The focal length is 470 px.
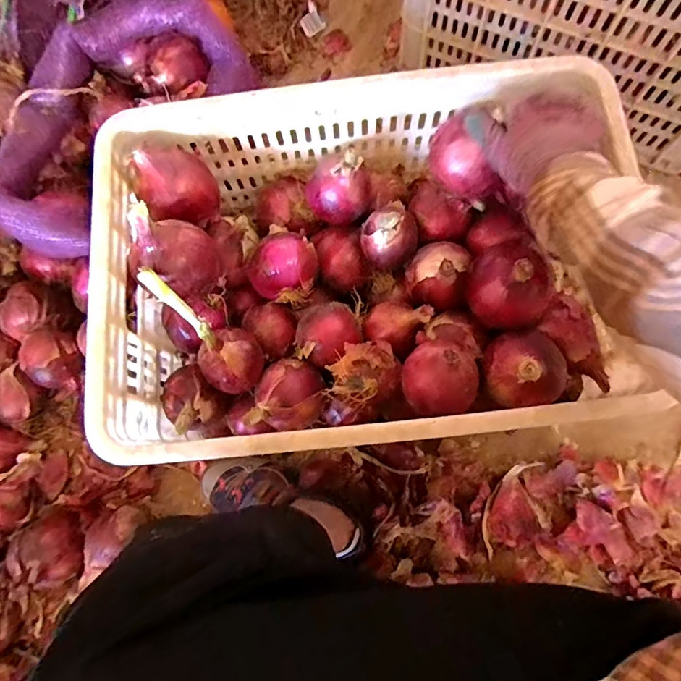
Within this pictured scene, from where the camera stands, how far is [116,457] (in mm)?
403

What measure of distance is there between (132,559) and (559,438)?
0.588 metres

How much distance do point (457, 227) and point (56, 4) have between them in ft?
2.121

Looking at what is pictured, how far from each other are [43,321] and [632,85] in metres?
0.887

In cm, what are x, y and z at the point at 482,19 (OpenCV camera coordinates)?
(20.3, -45.9, 67.0)

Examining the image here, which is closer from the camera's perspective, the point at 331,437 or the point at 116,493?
the point at 331,437

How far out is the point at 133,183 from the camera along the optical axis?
20.15 inches

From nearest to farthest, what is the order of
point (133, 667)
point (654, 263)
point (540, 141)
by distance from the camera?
point (133, 667), point (654, 263), point (540, 141)

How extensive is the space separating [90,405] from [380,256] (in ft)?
1.077

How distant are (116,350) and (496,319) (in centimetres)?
37.4

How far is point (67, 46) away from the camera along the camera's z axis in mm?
608

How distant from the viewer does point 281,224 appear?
1.877ft

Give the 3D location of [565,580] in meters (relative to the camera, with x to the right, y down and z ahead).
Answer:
(0.294, 0.313, 0.606)

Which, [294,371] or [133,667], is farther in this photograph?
[294,371]

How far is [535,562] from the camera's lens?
618 millimetres

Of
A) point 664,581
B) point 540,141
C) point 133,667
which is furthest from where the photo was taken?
point 664,581

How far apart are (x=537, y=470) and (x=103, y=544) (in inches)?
22.87

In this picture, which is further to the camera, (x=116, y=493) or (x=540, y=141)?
(x=116, y=493)

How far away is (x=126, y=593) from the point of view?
25.5 centimetres

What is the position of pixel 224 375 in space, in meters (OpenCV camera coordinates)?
(-0.123, 0.037, 0.495)

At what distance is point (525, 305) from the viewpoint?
17.85 inches

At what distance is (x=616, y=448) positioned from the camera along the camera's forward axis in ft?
2.154

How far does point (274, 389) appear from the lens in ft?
1.615
